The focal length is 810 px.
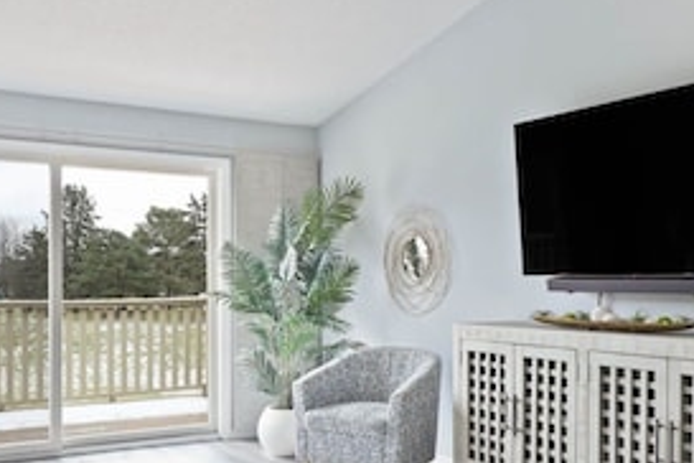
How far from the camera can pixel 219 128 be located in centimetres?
560

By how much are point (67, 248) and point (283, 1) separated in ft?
7.12

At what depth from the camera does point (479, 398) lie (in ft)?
12.8

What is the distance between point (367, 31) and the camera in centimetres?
471

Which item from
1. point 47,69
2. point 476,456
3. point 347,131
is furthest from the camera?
point 347,131

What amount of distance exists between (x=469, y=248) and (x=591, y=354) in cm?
132

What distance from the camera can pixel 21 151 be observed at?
5013mm

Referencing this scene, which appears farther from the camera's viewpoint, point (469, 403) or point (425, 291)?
point (425, 291)

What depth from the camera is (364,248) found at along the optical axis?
5.42 meters

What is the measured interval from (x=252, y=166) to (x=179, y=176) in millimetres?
513

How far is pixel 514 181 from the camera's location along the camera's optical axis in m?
4.32

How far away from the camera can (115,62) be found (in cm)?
465

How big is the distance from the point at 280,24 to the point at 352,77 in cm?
86

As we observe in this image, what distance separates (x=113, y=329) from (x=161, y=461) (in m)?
1.11

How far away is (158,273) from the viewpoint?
5.60 meters

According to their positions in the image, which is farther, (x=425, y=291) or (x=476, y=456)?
(x=425, y=291)

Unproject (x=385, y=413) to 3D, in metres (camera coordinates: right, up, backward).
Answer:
(0.20, -0.95, -4.17)

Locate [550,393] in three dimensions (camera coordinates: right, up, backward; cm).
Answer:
(89, -71, -354)

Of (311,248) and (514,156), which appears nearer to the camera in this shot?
(514,156)

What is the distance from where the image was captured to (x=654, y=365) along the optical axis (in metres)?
3.13

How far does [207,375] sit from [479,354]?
8.25 feet

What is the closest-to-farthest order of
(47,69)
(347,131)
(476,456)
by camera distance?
(476,456) → (47,69) → (347,131)

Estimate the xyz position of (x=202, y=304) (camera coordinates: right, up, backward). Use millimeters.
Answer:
(-1049, -530, -5812)
